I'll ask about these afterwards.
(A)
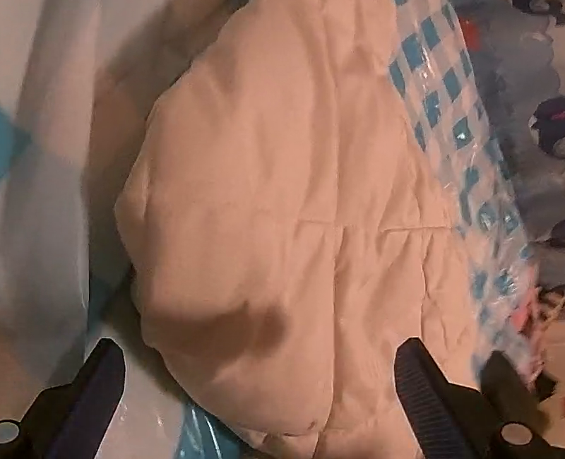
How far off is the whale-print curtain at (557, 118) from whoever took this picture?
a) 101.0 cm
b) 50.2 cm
a
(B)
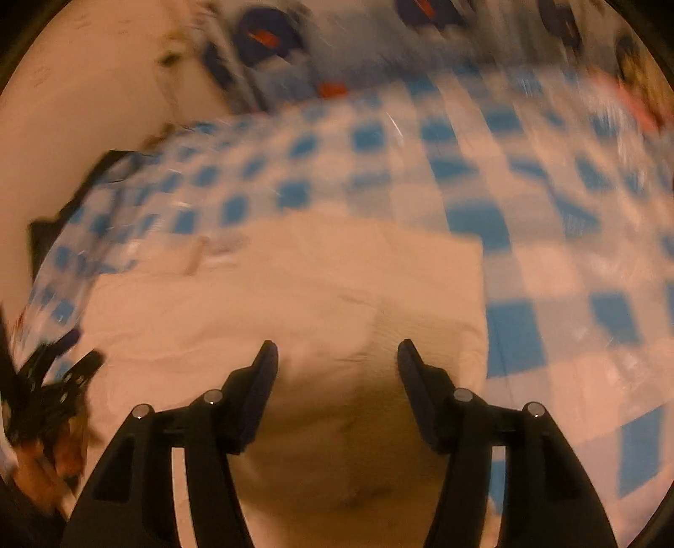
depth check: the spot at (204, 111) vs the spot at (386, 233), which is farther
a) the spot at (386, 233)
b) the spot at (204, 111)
b
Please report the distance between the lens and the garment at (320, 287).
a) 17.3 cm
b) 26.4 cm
a
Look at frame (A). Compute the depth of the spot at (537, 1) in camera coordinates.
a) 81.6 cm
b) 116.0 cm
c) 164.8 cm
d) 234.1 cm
a
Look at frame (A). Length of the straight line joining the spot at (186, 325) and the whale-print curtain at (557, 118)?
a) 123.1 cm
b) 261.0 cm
a
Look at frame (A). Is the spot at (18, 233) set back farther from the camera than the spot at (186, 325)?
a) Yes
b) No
b
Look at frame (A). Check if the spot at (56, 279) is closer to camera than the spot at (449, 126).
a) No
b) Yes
b
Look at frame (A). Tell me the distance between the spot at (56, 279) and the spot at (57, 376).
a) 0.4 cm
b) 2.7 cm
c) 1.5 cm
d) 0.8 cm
b
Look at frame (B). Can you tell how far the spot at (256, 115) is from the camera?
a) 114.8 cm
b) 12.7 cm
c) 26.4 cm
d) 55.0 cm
d
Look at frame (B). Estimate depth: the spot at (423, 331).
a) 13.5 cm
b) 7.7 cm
a
